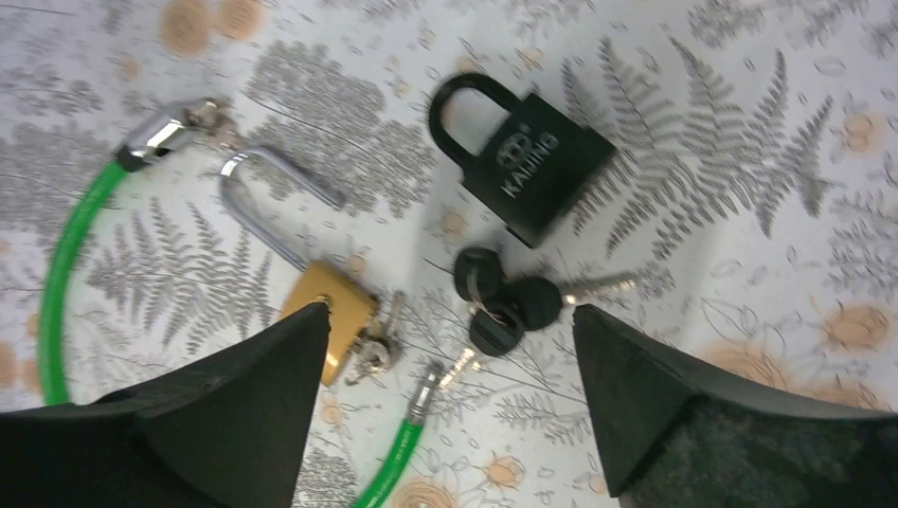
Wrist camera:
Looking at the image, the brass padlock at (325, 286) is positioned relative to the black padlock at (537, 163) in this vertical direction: down.
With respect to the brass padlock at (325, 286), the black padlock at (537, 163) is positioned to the right in the frame.
